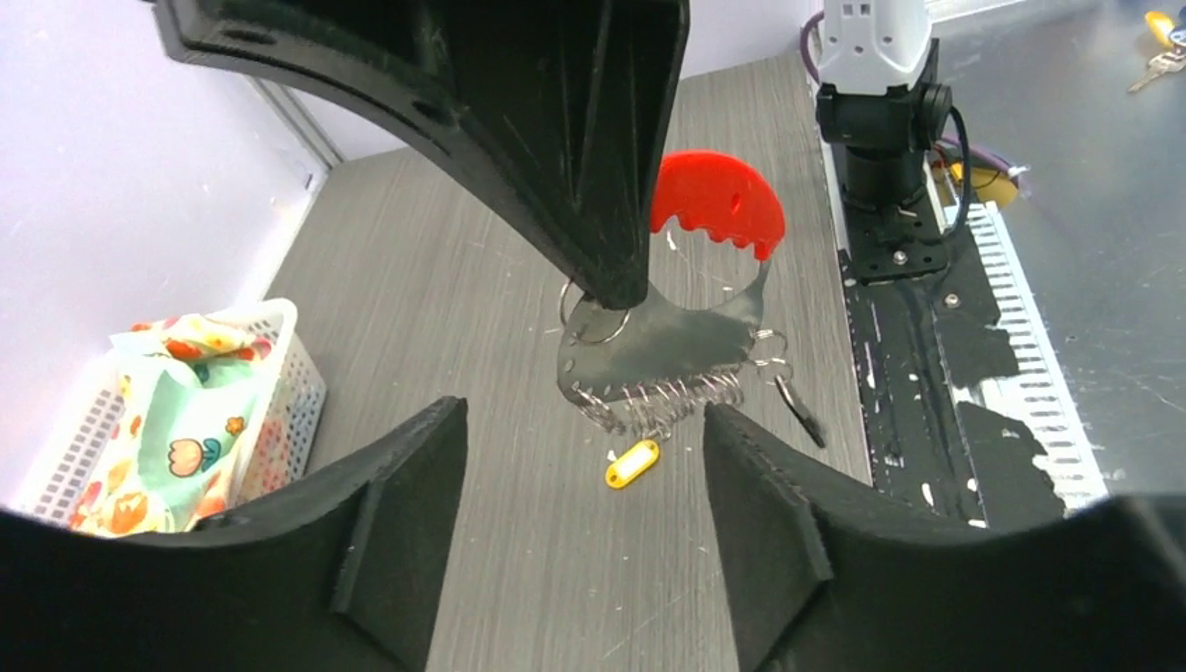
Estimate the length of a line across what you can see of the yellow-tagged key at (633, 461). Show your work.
Actual span: about 5.0 cm
Edge pixels: (607, 483), (657, 444)
Apparent span = sqrt((657 - 607)^2 + (483 - 444)^2) = 63 px
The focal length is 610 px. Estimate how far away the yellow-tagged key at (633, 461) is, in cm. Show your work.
Distance = focal length * actual span / apparent span = 610 * 5.0 / 63 = 48.4 cm
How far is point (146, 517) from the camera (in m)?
0.43
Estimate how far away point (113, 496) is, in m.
0.55
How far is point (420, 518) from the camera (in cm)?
11.1
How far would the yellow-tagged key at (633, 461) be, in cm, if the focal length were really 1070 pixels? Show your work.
Distance = focal length * actual span / apparent span = 1070 * 5.0 / 63 = 84.9 cm
